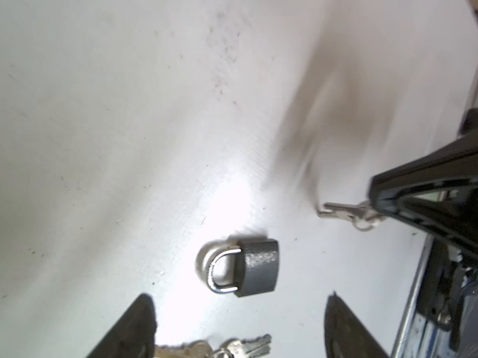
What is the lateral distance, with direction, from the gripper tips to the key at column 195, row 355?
left by 1.0 in
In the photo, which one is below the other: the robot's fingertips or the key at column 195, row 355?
the key at column 195, row 355
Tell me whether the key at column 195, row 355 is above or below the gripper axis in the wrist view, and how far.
down by 3.3 in
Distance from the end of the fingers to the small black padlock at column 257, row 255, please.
3.1 in
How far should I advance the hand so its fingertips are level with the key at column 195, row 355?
1.3 in
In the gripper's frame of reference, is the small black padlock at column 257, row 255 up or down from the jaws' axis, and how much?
down by 1.6 in
